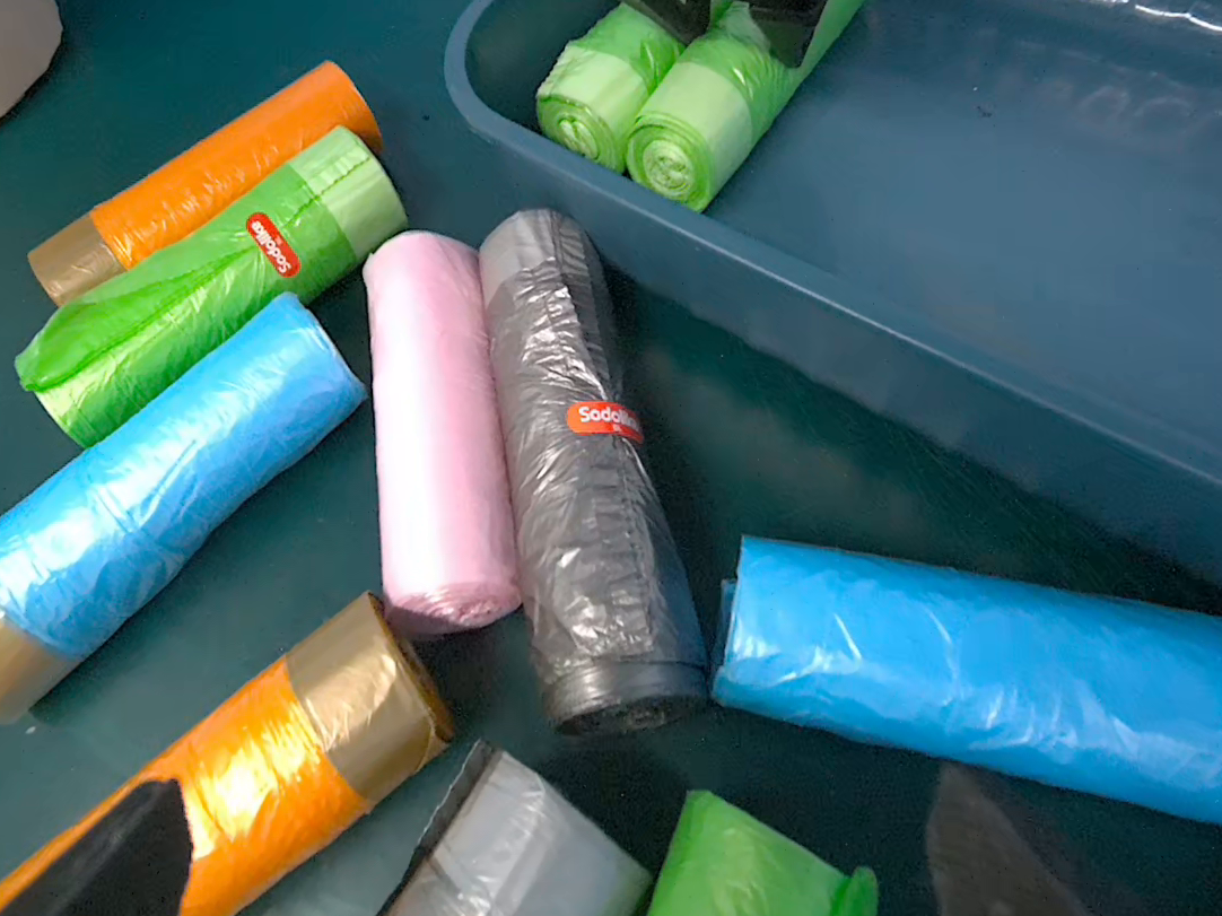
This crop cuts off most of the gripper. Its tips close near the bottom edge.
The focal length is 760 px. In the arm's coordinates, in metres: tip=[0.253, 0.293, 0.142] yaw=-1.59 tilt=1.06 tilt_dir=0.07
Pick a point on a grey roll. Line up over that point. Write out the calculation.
Grey roll: at (621, 664)
Where the gripper would land: (613, 898)
Offset right in the image ≈ 0.005 m
Offset up in the image ≈ 0.046 m
Image right, in the arm's axes = (cos(yaw), sin(yaw)) = (cos(-1.59), sin(-1.59)) = (-0.019, -1.000)
Image up, in the arm's axes = (-sin(yaw), cos(yaw)) = (1.000, -0.019)
Move = offset right × image right + offset up × image up = 0.005 × (-0.019, -1.000) + 0.046 × (1.000, -0.019) = (0.046, -0.006) m
Target = tip + move = (0.253, 0.293) + (0.046, -0.006) = (0.299, 0.287) m
Distance to move = √(0.046² + (-0.006)²) = 0.046 m
Lined up to begin with (within 0.02 m)? 0.046 ≥ 0.02, so no
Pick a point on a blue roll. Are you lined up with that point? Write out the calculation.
Blue roll: at (94, 541)
Where the gripper would land: (613, 898)
Offset right in the image ≈ -0.160 m
Offset up in the image ≈ 0.089 m
Image right, in the arm's axes = (cos(yaw), sin(yaw)) = (cos(-1.59), sin(-1.59)) = (-0.019, -1.000)
Image up, in the arm's axes = (-sin(yaw), cos(yaw)) = (1.000, -0.019)
Move = offset right × image right + offset up × image up = -0.160 × (-0.019, -1.000) + 0.089 × (1.000, -0.019) = (0.092, 0.158) m
Target = tip + move = (0.253, 0.293) + (0.092, 0.158) = (0.345, 0.451) m
Distance to move = √(0.092² + 0.158²) = 0.183 m
Lined up (within 0.02 m)? 0.183 ≥ 0.02, so no
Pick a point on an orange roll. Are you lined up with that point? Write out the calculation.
Orange roll: at (200, 184)
Where the gripper would land: (613, 898)
Offset right in the image ≈ -0.161 m
Offset up in the image ≈ 0.239 m
Image right, in the arm's axes = (cos(yaw), sin(yaw)) = (cos(-1.59), sin(-1.59)) = (-0.019, -1.000)
Image up, in the arm's axes = (-sin(yaw), cos(yaw)) = (1.000, -0.019)
Move = offset right × image right + offset up × image up = -0.161 × (-0.019, -1.000) + 0.239 × (1.000, -0.019) = (0.242, 0.156) m
Target = tip + move = (0.253, 0.293) + (0.242, 0.156) = (0.495, 0.449) m
Distance to move = √(0.242² + 0.156²) = 0.288 m
Lined up (within 0.02 m)? 0.288 ≥ 0.02, so no
